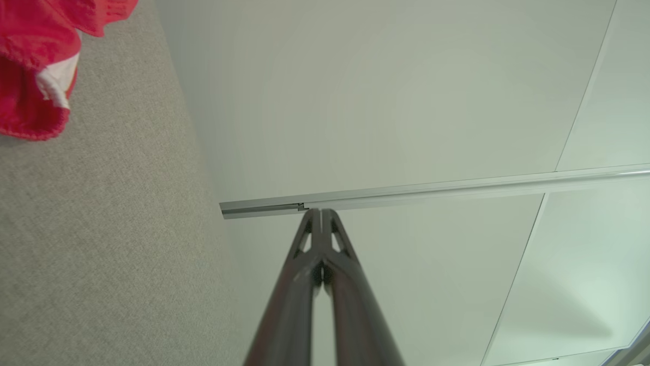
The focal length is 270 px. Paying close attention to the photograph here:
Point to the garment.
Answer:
[16,54]

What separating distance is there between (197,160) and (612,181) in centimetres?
115.7

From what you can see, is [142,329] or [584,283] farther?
[584,283]

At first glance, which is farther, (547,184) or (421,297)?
(421,297)

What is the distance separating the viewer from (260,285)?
925 mm

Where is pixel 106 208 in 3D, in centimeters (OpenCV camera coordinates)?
(-16.1, 1.8, 19.4)

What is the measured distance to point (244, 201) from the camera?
2.522 feet

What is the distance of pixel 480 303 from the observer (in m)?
1.055

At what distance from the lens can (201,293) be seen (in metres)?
0.323

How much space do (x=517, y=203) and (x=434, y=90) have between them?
487 millimetres

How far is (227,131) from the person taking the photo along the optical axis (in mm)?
668

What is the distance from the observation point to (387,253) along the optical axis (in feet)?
2.955

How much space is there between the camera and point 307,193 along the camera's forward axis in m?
0.771

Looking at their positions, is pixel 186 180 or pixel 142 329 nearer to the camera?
pixel 142 329

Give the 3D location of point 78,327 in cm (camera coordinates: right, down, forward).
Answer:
(-15.4, 9.0, 15.7)

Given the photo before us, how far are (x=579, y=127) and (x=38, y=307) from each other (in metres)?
1.066

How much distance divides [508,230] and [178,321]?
38.99 inches

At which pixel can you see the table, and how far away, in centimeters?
[86,234], 17.4 centimeters

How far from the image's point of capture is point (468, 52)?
0.619 metres
